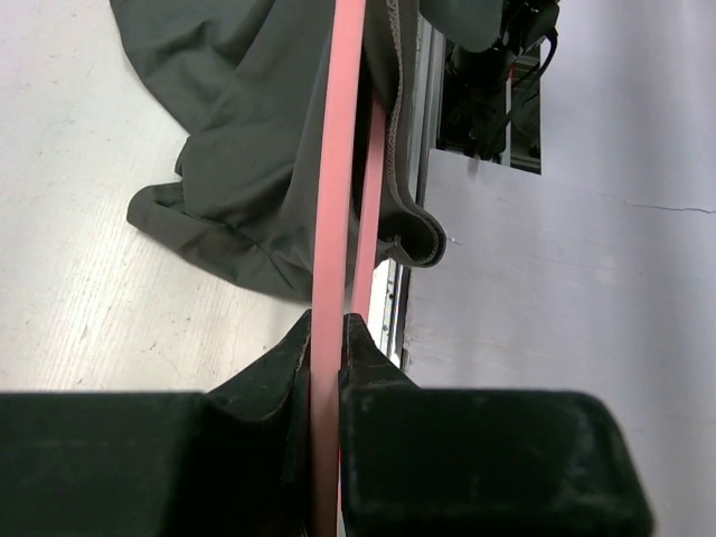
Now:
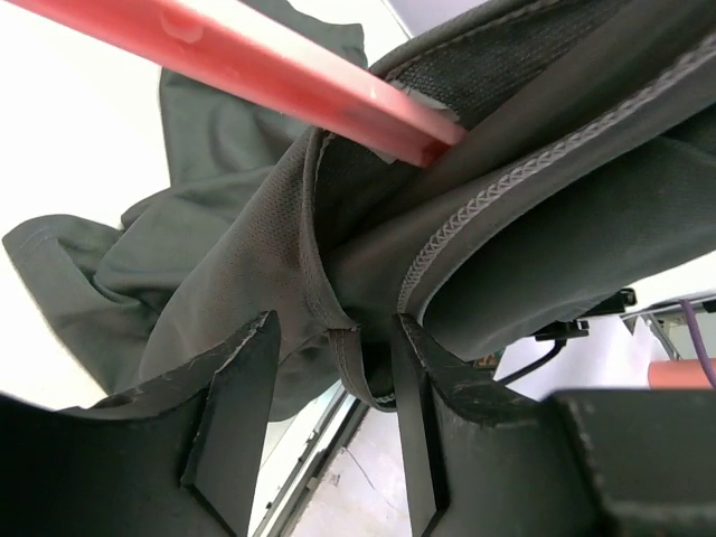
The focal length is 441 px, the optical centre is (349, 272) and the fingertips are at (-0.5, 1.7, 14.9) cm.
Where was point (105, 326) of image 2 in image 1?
[211, 243]
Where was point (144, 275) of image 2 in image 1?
[218, 202]
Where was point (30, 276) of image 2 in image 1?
[154, 231]
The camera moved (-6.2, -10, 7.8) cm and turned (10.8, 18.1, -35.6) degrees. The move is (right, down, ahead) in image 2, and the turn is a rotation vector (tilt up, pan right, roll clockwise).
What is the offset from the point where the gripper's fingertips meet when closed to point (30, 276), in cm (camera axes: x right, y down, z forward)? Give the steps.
Same point in image 1: (154, 231)
Lens distortion: small
With the camera's turn undone = (154, 231) rotated by (-10.8, -18.1, 35.6) degrees = (23, 138)
Disparity in y = 138 - 276 = -138 px
Pixels from centre = 138 - 272 = -134 px
Depth = (focal length * move down - pixels from centre * move ahead) / disparity = (441 * (-10) - (-134) * 7.8) / (-138) = (-4410 - (-1045.2)) / (-138) = -3364.8 / (-138) = 24.4 cm
Right of the camera: about -17.9 cm
Down from the camera: about 0.2 cm
Offset = (right, down, depth) - fingertips = (-17.9, 0.2, 24.4) - (-0.5, 1.7, 14.9) = (-17.4, -1.5, 9.5) cm
Is that point where the fingertips would close? no
